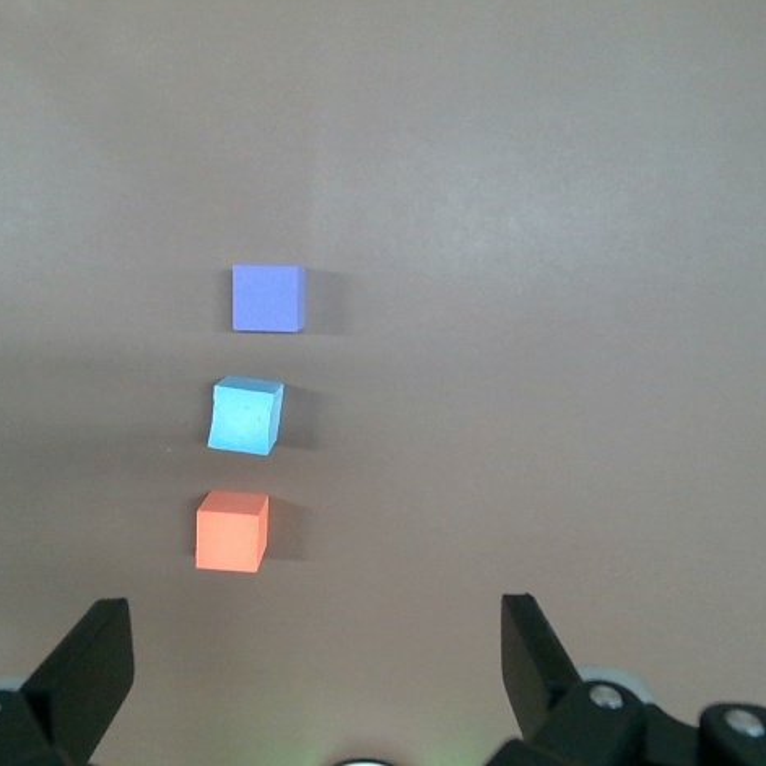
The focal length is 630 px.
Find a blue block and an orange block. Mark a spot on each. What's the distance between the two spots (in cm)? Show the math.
Blue block: pixel (248, 404), depth ≈ 59.7 cm
Orange block: pixel (230, 517), depth ≈ 61.7 cm
Difference across the image ≈ 11.4 cm
Depth difference = 61.7 − 59.7 = 2.0 cm
Distance = √(difference across the image² + depth difference²) = √(11.4² + 2.0²) = 11.6 cm
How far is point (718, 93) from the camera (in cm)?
57.9
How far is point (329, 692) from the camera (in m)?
0.705
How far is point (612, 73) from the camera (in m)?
0.581
